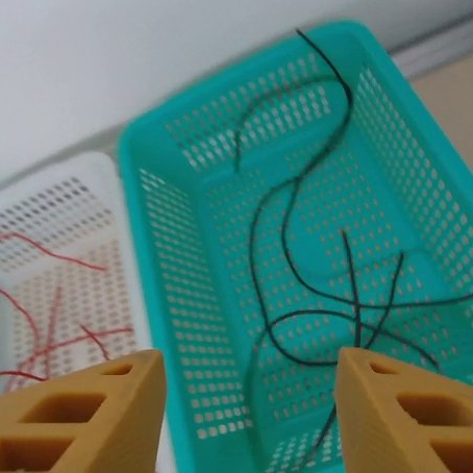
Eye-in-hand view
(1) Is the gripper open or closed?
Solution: The gripper is open.
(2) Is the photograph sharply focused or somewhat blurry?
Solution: The photograph is somewhat blurry.
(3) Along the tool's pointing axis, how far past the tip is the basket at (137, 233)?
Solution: around 244 millimeters
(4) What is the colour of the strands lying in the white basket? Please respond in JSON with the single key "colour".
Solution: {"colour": "red"}
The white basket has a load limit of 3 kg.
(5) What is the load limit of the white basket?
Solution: The load limit of the white basket is 3 kg.
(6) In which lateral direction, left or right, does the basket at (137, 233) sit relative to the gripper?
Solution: left
